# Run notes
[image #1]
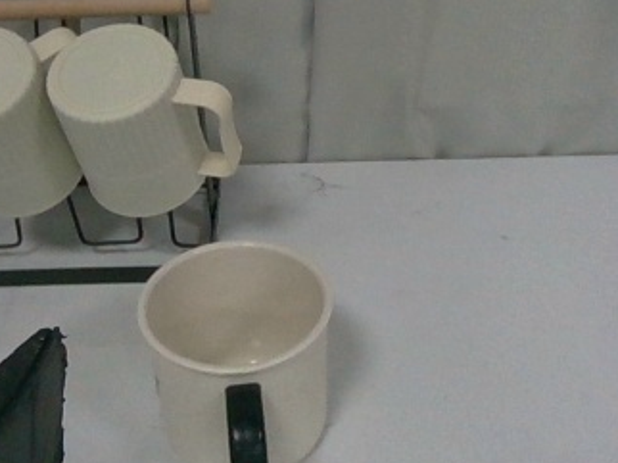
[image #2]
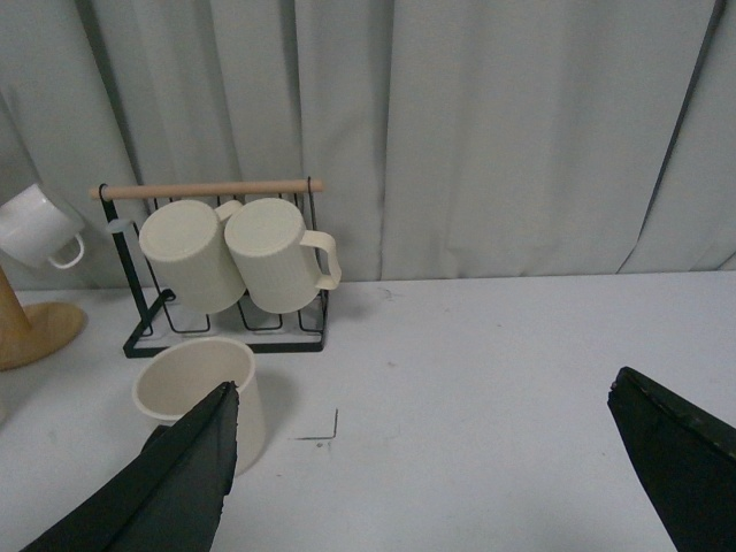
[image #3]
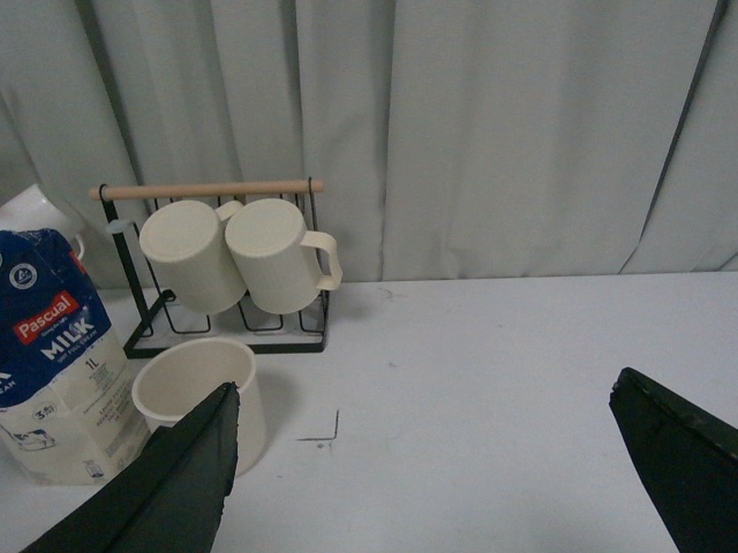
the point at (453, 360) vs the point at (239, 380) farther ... the point at (453, 360)
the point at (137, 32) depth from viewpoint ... 44.4 centimeters
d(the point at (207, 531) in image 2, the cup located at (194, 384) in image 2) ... 35.2 centimeters
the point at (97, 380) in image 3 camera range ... 34.1 centimeters
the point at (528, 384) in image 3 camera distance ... 47.1 centimeters
